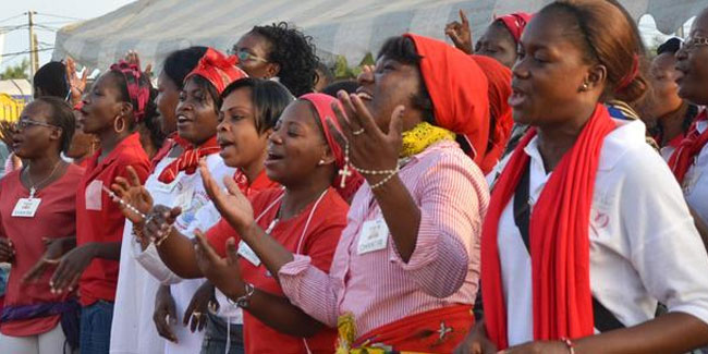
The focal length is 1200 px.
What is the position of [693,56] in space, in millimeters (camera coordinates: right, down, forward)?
(1220, -435, 4301)

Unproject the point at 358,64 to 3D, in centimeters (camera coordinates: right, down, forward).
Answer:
(3, -78, 833)

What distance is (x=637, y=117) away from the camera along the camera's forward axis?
11.1ft

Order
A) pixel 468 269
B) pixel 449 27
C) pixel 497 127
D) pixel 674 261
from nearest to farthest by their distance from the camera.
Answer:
pixel 674 261
pixel 468 269
pixel 497 127
pixel 449 27

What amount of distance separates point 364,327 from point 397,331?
0.12 meters

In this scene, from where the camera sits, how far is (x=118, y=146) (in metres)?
6.36

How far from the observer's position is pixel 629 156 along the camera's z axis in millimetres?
2850

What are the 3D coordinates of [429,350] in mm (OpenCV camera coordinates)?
(227, 519, 3586)

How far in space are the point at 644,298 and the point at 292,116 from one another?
1815 millimetres

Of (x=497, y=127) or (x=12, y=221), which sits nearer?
(x=497, y=127)

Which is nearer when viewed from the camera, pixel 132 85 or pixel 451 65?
pixel 451 65

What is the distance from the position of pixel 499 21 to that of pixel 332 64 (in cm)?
363

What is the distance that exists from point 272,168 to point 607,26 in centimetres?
159

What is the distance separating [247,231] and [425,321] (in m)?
0.64

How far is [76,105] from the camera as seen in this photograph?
783cm

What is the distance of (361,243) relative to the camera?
12.1ft

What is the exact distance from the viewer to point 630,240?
283 centimetres

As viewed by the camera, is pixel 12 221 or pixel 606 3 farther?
pixel 12 221

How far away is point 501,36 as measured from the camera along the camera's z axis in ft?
17.8

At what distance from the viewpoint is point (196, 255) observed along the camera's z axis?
3.98 m

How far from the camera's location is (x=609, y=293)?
9.41ft

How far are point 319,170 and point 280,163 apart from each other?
17cm

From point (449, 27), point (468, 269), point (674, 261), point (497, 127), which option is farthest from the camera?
point (449, 27)
